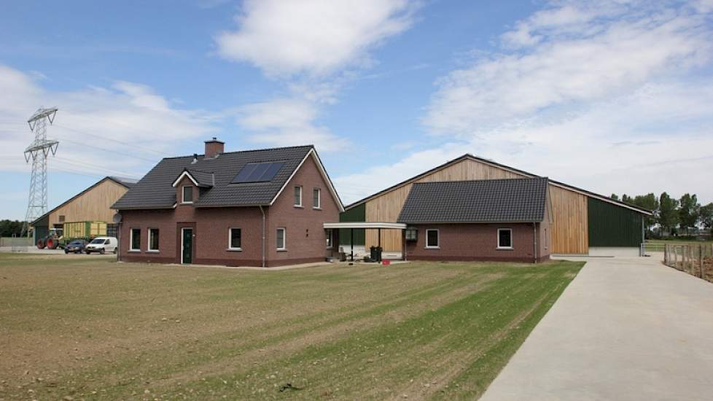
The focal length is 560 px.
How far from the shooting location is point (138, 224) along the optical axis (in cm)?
3250

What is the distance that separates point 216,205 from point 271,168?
144 inches

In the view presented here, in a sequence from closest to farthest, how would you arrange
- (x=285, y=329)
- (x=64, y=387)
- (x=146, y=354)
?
(x=64, y=387)
(x=146, y=354)
(x=285, y=329)

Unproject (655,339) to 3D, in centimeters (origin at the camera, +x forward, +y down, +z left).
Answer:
(939, 234, -502)

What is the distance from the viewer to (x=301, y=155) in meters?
31.0

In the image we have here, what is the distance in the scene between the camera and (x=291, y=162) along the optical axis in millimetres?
30516

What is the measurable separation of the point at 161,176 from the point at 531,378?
31328 millimetres

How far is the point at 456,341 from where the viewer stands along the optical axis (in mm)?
8891

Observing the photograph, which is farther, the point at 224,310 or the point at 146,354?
the point at 224,310

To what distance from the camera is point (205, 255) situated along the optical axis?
29.8 meters

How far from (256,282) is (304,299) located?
534cm

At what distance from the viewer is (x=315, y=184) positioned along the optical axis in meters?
32.8

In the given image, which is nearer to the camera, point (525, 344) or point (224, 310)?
point (525, 344)

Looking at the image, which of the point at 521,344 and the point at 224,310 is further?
the point at 224,310

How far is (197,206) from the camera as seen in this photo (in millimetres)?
29891

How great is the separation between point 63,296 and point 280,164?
1687 cm

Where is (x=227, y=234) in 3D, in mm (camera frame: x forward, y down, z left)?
(29234, 1775, 6777)

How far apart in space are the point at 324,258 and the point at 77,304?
2085 cm

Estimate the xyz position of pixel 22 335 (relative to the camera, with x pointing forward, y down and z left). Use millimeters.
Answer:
(9375, 2259, 5602)

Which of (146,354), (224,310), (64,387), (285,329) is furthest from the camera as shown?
(224,310)

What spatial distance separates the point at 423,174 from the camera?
45.3 m

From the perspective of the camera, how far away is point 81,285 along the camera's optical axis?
17.6 m

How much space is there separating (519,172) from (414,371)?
122 ft
